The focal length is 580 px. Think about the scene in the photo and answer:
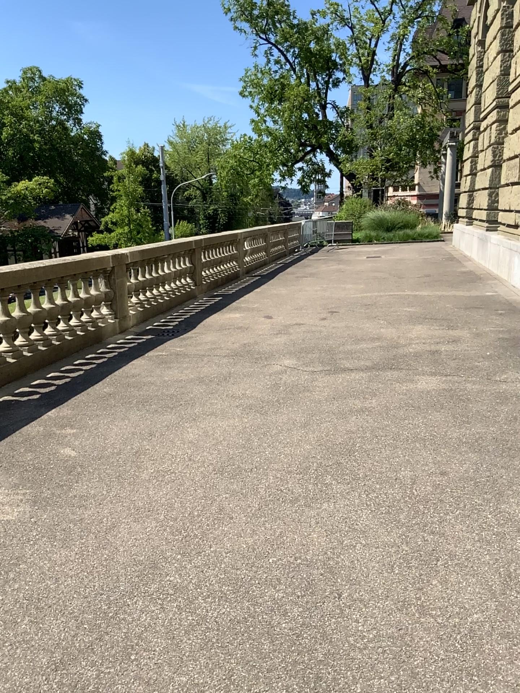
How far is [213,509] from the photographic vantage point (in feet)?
9.65

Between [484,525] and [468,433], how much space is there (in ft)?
3.75

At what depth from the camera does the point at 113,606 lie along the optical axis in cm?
225

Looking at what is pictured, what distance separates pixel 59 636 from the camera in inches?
82.8

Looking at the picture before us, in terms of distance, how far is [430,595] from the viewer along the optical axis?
87.4 inches

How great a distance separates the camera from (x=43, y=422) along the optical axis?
14.6 ft

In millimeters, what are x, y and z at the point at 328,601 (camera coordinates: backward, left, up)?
(-2215, -265, -1008)

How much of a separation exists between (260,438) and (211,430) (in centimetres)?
38

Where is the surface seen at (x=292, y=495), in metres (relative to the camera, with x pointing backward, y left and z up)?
(-3.05, -0.18, -0.83)

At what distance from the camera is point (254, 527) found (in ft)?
9.02

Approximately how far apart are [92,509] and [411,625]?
1.71 m

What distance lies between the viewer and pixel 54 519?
115 inches

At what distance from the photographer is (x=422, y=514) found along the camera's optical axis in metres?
2.79

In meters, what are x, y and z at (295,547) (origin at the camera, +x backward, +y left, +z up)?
(-2.58, -0.16, -0.93)

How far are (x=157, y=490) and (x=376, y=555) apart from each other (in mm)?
1276

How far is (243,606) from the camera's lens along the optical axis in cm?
221

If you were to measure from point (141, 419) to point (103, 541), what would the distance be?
1655mm
